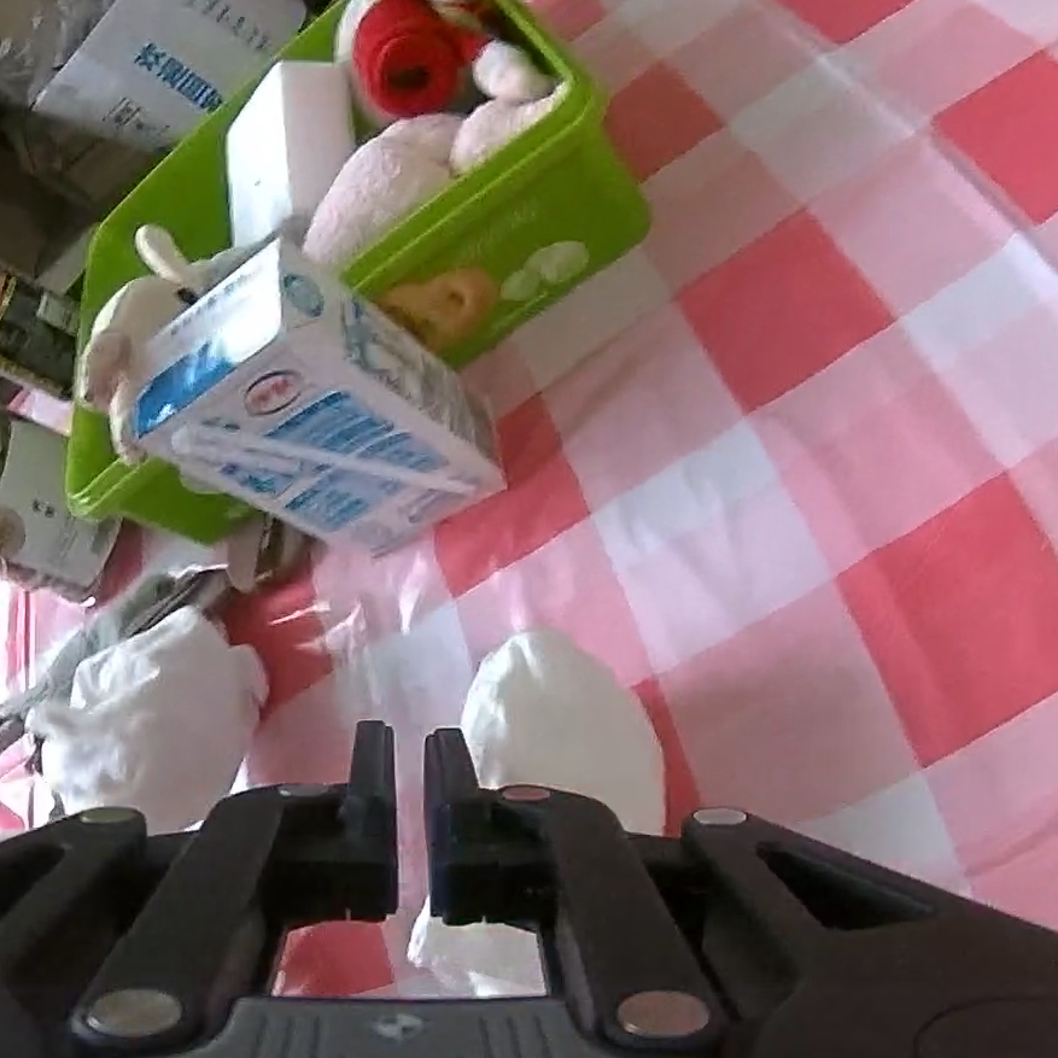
**Question:** Is the width of the milk carton above 2 in?
**Answer:** yes

**Question:** Who's farther from the camera here, the milk carton or the white cloth at (151, 726)?
**Answer:** the white cloth

**Question:** how far apart the green plastic box at (560, 187) and the white cloth at (151, 726)
**Answer:** 8.7 in

**Question:** What's the real length of the milk carton, longest dimension?
**Answer:** 4.3 in

